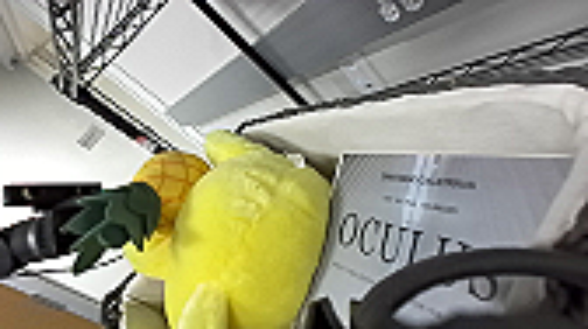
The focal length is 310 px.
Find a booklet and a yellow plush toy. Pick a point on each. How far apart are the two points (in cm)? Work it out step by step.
Booklet: at (400, 201), depth ≈ 23.1 cm
Yellow plush toy: at (232, 260), depth ≈ 25.5 cm
Offset in the image plane ≈ 14.1 cm
Depth offset = 25.5 − 23.1 = 2.4 cm
Straight-line distance = √(offset in the image plane² + depth offset²) = √(14.1² + 2.4²) = 14.3 cm
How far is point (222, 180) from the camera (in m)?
0.276
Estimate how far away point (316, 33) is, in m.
0.472
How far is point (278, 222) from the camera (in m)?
0.262
